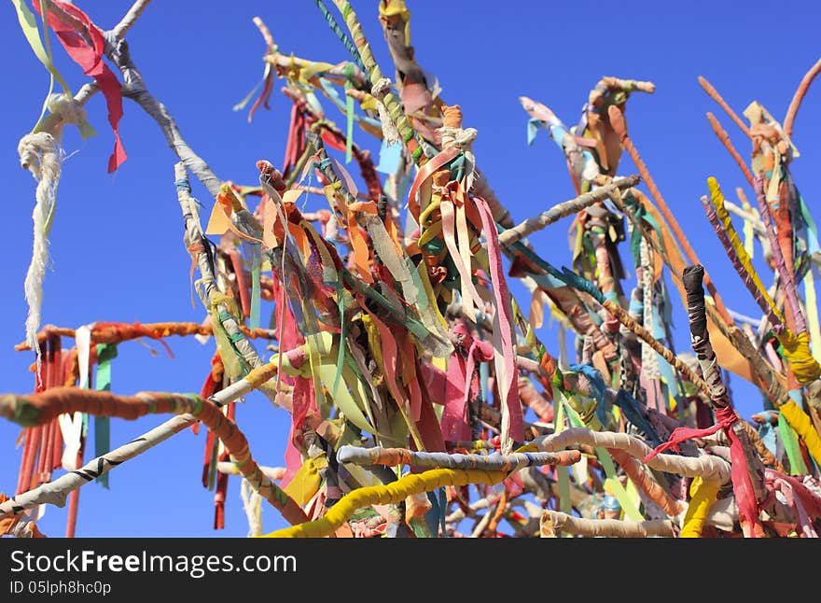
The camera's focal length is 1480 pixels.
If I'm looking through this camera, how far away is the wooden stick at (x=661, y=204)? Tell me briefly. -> In this image, the depth of the wooden stick at (x=661, y=204) is roughly 1.83 metres.
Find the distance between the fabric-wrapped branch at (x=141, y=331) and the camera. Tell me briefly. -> Looking through the camera, the fabric-wrapped branch at (x=141, y=331) is about 1.93 metres away.
